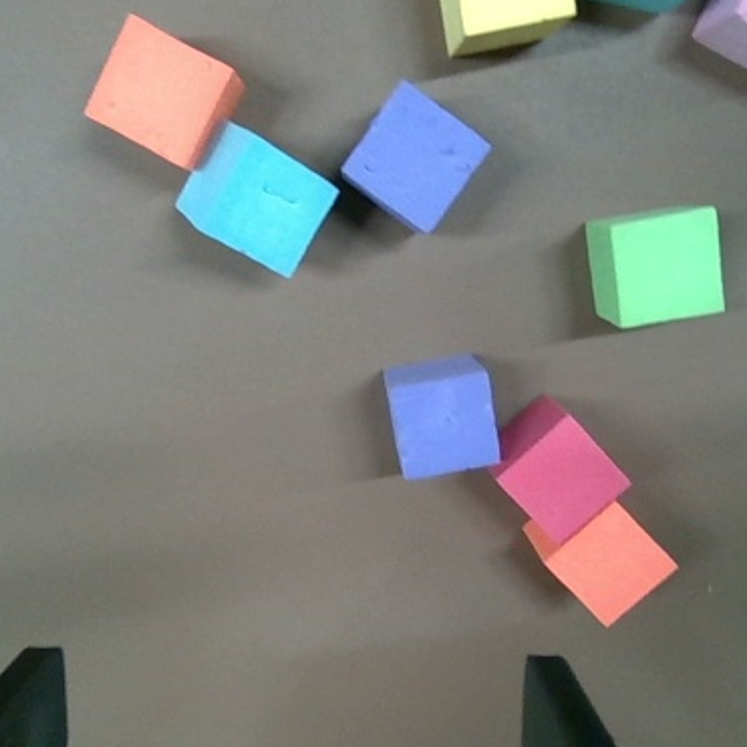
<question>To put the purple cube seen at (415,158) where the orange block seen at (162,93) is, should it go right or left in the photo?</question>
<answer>left</answer>
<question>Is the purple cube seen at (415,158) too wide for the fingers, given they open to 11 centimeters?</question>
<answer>No</answer>
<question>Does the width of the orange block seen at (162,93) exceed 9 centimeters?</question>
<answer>No</answer>
